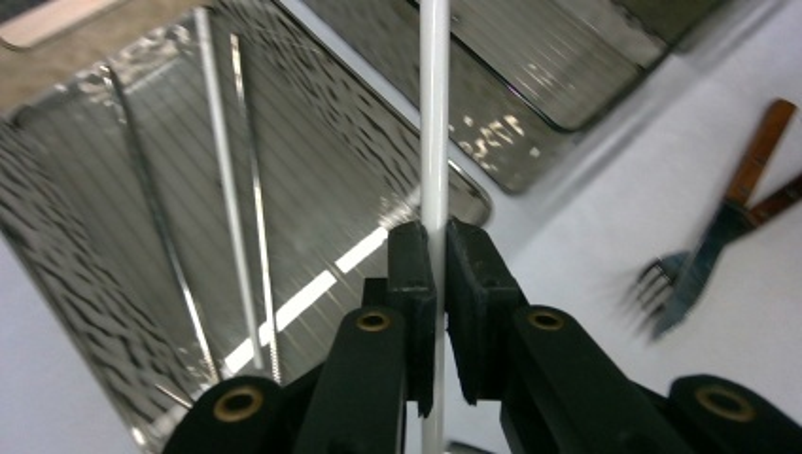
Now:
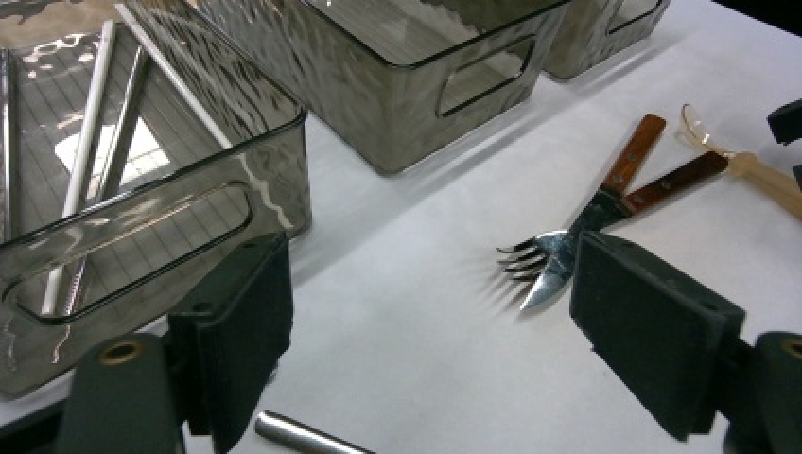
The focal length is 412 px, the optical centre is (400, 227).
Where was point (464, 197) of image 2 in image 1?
[589, 215]
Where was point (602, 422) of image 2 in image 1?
hidden
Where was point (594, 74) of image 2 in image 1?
[717, 39]
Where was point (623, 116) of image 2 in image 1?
[747, 98]
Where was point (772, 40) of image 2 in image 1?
out of view
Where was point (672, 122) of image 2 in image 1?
[801, 101]
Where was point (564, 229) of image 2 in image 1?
[687, 248]
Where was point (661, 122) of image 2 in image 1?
[789, 109]
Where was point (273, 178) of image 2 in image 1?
hidden
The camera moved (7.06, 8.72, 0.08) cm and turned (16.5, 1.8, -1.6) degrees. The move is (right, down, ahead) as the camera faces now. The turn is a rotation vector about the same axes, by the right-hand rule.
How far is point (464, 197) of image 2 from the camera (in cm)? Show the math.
Same point in image 1: (589, 215)
Lens distortion: small
Corrected for the turn = (589, 215) rotated by (-16.5, -1.8, 1.6) degrees = (578, 341)
Parallax in y = 341 - 197 = 144 px
Pixels from centre = 341 - 227 = 114 px
Depth = (focal length * move down - pixels from centre * move ahead) / parallax = (412 * 8.72 - 114 * 0.08) / 144 = (3592.64 - 9.12) / 144 = 3583.52 / 144 = 24.9 cm
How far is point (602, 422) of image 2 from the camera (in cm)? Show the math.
Same point in image 1: hidden, so can't triangulate
Estimated depth: about 17.9 cm
